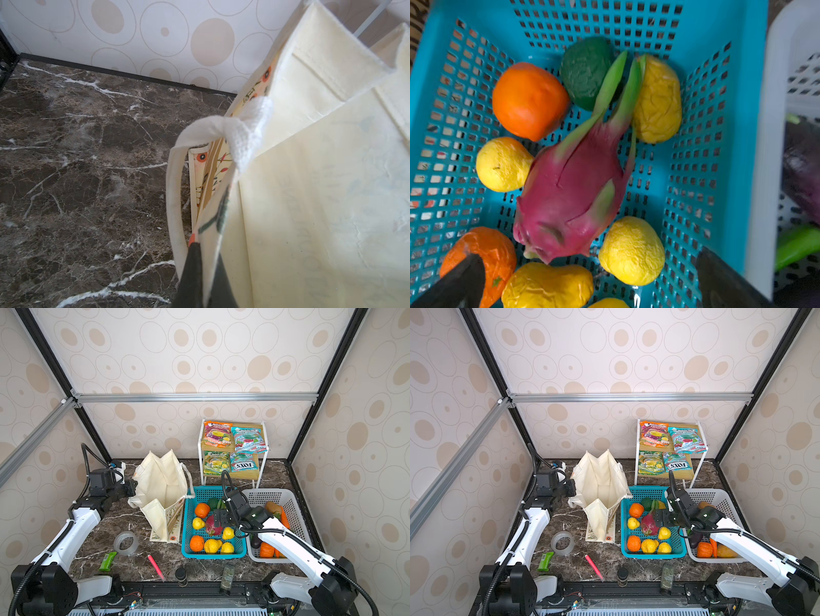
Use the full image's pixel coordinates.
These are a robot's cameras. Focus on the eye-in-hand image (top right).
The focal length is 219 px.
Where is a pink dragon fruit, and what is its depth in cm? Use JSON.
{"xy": [572, 189], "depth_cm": 16.4}
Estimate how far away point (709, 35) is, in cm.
18.2
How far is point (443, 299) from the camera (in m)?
0.070
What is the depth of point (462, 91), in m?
0.215
